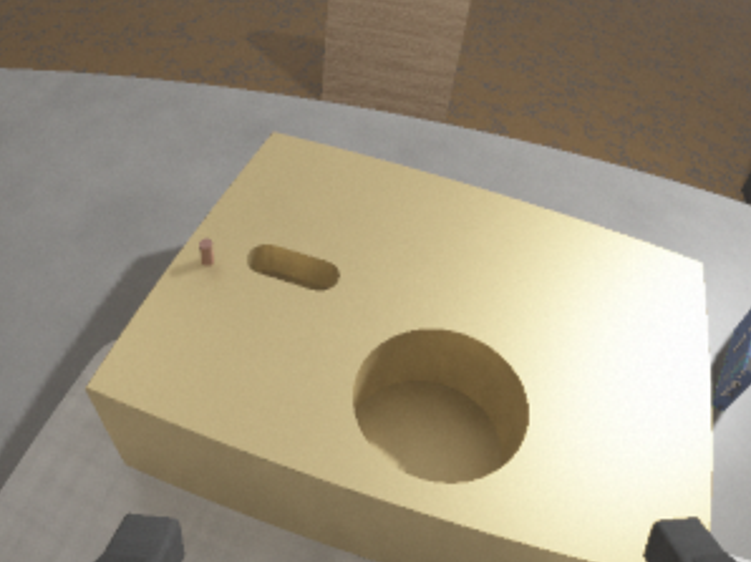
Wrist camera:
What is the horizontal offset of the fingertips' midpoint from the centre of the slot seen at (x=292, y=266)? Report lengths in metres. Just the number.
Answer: 0.116
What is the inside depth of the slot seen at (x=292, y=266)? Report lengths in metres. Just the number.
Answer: 0.013
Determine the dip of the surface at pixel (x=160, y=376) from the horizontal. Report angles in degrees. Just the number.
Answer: 0
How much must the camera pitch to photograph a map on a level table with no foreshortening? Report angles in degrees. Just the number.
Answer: 42
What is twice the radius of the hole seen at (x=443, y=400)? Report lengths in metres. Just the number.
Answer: 0.053
